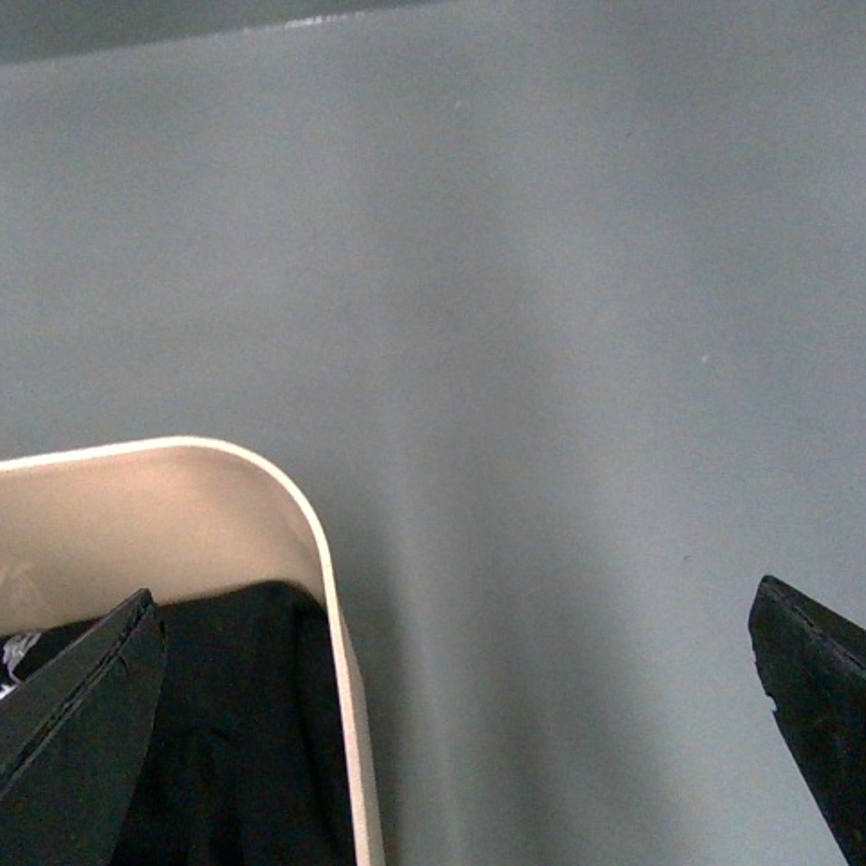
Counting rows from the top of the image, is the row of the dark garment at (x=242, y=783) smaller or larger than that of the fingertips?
larger
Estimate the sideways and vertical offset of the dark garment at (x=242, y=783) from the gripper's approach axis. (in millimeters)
67 millimeters left / 209 millimeters down
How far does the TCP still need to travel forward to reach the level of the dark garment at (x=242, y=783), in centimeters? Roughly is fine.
11 centimeters
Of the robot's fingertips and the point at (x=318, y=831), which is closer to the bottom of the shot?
the point at (x=318, y=831)
